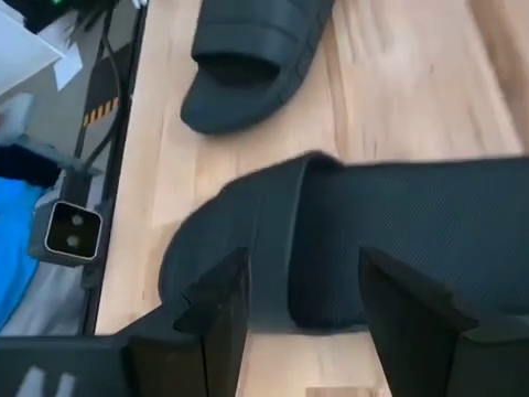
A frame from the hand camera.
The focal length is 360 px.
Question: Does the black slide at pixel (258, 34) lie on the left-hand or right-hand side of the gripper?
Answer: left

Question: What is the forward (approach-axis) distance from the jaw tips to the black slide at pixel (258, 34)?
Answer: ~0.169 m

